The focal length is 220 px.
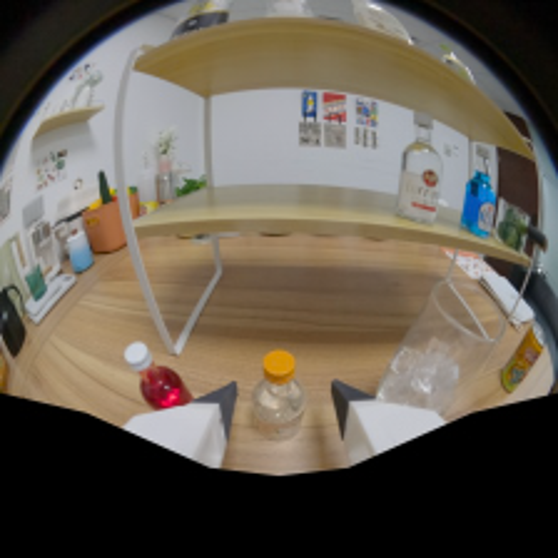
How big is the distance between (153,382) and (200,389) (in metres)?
0.08

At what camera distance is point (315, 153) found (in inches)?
63.80

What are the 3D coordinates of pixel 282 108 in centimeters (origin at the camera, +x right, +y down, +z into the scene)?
(3.1, -147.1, 141.8)

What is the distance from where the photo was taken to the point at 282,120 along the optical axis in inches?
58.37

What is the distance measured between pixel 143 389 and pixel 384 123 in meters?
2.21

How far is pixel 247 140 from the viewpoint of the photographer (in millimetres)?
1591

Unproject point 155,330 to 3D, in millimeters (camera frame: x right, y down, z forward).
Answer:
(-171, 69, 262)

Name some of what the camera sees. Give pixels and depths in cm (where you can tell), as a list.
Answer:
- table (312, 300): 32.6 cm
- blue bottle (479, 203)
- shelf (325, 215): 14.3 cm
- orange-capped bottle (277, 397): 12.2 cm

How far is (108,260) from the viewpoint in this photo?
466mm

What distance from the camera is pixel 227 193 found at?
246mm

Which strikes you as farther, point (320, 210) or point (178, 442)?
point (320, 210)

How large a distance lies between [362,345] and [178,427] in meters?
0.23

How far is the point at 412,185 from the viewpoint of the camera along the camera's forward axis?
134mm

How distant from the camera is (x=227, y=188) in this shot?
0.28m

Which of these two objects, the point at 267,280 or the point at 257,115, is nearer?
the point at 267,280

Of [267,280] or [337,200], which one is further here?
[267,280]

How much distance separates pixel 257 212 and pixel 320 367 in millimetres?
170

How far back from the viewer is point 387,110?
1.30m
